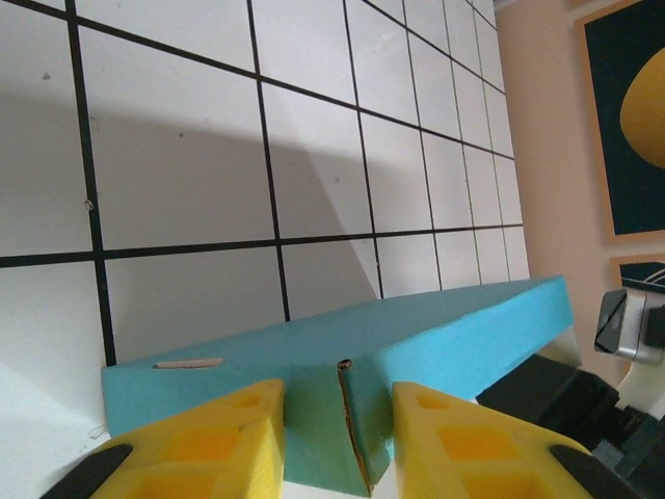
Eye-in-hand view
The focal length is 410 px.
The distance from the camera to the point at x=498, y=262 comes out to 522 mm.
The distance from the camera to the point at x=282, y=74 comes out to 262 mm.
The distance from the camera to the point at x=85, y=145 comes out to 170 mm.
